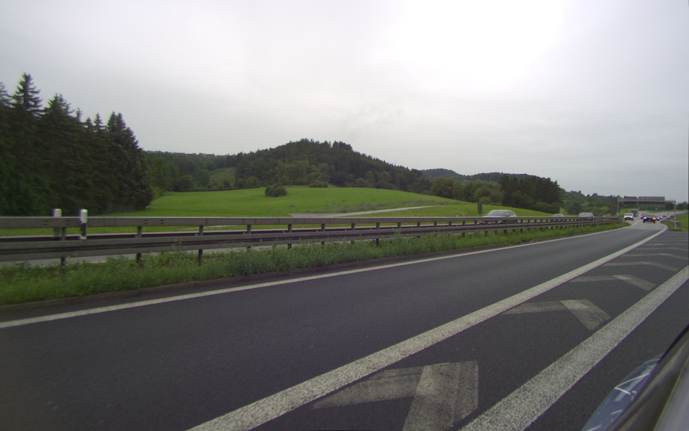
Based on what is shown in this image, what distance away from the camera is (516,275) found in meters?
8.47

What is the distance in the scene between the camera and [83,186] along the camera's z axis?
5051 centimetres

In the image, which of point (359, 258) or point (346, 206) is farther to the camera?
point (346, 206)

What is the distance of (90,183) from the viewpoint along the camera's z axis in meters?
48.1

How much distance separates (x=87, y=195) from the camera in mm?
50003

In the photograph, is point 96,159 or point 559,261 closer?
point 559,261

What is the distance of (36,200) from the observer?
130ft

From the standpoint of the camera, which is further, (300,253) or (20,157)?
(20,157)

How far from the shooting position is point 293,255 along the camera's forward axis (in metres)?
9.09

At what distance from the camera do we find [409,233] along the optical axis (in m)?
13.9

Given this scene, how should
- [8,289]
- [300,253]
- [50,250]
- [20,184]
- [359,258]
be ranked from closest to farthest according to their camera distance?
1. [8,289]
2. [50,250]
3. [300,253]
4. [359,258]
5. [20,184]

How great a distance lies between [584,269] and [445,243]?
5066 mm

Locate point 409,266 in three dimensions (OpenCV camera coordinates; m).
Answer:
(1.92, 1.47, 9.85)

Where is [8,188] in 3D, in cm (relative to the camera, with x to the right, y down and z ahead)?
(-3512, -234, 3778)

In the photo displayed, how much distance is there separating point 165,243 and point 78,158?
4921 cm

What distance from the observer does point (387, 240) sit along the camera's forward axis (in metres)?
13.0

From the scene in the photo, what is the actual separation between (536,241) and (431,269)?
12.3m

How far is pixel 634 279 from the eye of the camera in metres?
8.15

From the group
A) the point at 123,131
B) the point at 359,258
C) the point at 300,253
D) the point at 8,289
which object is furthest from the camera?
the point at 123,131

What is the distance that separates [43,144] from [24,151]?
2.20m

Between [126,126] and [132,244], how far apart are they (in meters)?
67.8

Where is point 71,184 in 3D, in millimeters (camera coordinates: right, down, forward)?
(-34387, -3368, 45621)

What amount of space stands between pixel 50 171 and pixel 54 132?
473 centimetres
